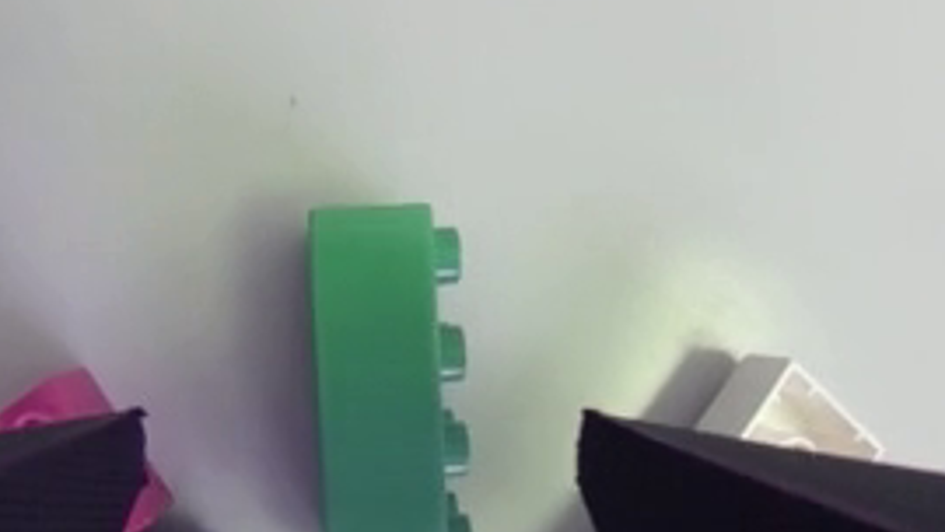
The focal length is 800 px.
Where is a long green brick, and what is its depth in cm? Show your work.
Location: (386, 397)
Endpoints: (317, 407), (447, 401)
Apparent size = √((447 − 317)² + (407 − 401)²) = 130 px
True size ≈ 1.9 cm
Distance from the camera = focal length × true size ÷ apparent size = 800 × 1.9 ÷ 130 = 11.7 cm
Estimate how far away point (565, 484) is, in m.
0.148
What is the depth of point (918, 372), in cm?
15.3
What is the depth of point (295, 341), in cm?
14.9
